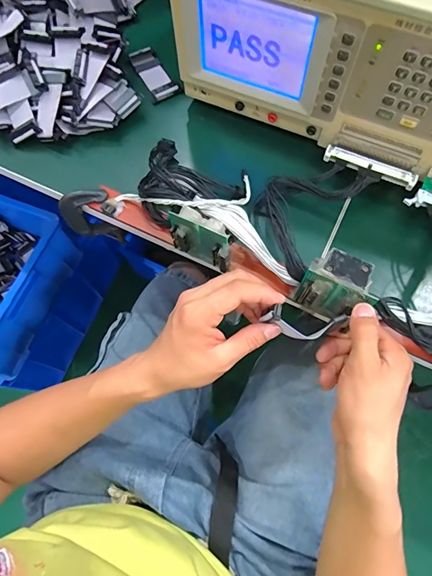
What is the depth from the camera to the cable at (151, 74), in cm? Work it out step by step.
Edges: (138, 50), (170, 97)
Physical size across the line of sight ~ 7.8 cm
Size in the image = sqrt((170 - 138)**2 + (97 - 50)**2) = 57 px
Focal length ~ 370 px
Distance from the camera = focal length * physical size / size in the image = 370 * 7.8 / 57 = 50.6 cm
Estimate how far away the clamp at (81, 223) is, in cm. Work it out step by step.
Edges: (60, 199), (123, 240)
Physical size across the line of sight ~ 9.6 cm
Size in the image = sqrt((123 - 60)**2 + (240 - 199)**2) = 75 px
Distance from the camera = focal length * physical size / size in the image = 370 * 9.6 / 75 = 47.4 cm
